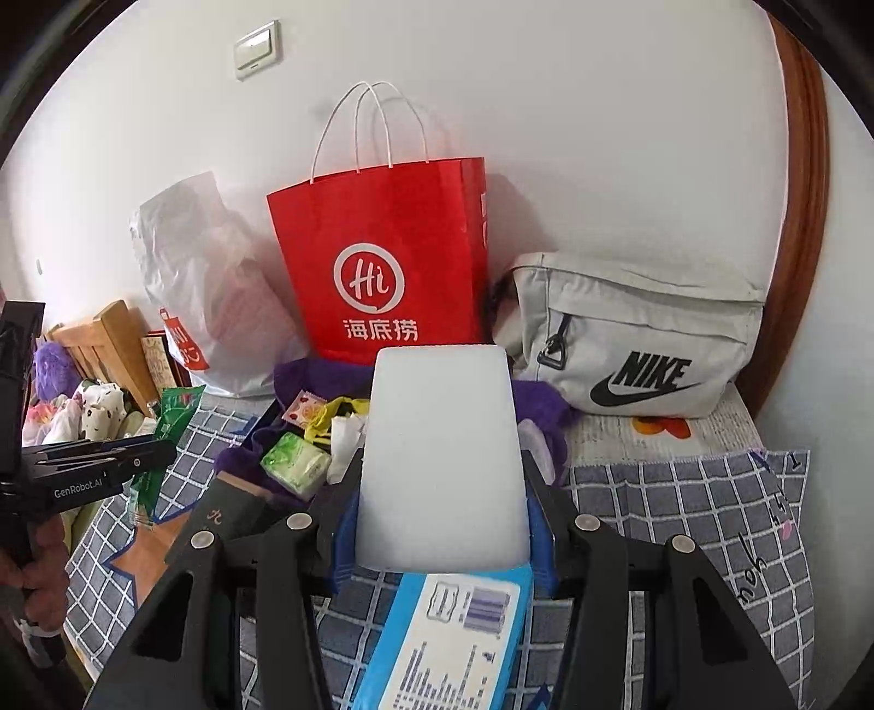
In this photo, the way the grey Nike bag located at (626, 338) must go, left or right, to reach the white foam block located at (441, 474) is left.
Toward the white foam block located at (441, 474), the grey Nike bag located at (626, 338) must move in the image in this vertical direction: down.
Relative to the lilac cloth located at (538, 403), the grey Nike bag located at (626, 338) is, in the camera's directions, 8.8 centimeters to the right, 6.8 centimeters up and 4.1 centimeters back.
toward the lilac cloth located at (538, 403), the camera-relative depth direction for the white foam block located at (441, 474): farther
